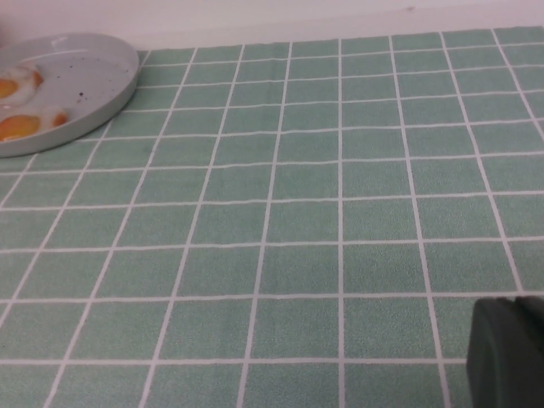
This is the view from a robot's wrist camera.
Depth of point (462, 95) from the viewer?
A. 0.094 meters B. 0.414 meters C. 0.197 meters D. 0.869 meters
B.
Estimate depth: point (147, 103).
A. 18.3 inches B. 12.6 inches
A.
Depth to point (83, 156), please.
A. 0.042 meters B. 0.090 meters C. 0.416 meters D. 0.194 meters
C.
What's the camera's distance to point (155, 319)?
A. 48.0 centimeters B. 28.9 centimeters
B.
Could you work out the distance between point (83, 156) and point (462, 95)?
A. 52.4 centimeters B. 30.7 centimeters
B.
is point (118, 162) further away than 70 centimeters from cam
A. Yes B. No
B.
